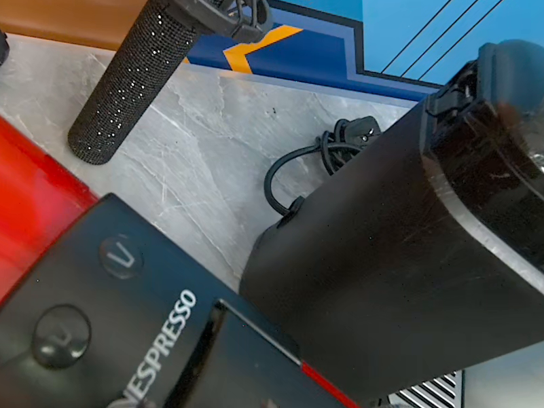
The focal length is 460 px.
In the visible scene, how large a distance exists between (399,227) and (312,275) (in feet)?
0.243

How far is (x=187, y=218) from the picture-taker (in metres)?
0.373

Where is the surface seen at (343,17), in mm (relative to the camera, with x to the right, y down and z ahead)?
(76, -196, 510)

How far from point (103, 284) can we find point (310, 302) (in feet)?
0.740

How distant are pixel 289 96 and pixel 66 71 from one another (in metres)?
0.246

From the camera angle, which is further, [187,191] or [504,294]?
[187,191]

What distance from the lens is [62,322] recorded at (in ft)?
0.304

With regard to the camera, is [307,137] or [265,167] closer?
[265,167]

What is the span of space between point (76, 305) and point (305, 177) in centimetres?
38.3

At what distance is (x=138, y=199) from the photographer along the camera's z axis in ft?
1.170

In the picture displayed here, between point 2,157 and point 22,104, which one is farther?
point 22,104

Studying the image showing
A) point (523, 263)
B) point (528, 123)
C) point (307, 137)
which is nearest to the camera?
point (528, 123)

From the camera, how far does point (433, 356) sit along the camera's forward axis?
29.0 cm

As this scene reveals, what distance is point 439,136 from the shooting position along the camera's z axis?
236 mm

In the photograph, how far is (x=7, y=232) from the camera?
9.9 cm

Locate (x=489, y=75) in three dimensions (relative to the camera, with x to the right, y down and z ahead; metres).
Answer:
(0.101, -0.058, 0.228)

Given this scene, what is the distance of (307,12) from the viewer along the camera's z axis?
484 millimetres

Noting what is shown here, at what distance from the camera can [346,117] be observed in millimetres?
555

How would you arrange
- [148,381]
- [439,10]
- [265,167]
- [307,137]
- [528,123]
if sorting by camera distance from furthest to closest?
[439,10]
[307,137]
[265,167]
[528,123]
[148,381]

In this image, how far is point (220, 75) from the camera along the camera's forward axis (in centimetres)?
47.7

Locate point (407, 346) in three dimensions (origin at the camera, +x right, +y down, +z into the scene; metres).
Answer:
(0.078, 0.078, 0.293)

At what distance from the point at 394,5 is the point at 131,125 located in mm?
338

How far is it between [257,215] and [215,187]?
0.147 feet
